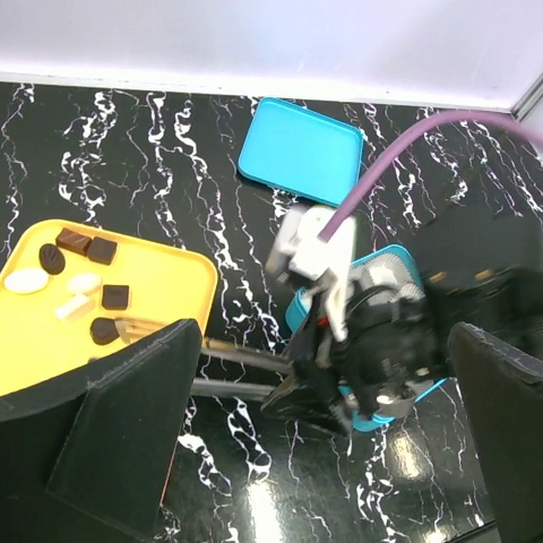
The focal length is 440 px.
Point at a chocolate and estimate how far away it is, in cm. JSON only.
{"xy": [69, 240], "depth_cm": 50.1}
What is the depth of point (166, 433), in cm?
12.1
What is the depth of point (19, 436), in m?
0.063
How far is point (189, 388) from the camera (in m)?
0.140
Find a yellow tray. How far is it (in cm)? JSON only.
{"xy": [20, 345], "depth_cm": 44.5}
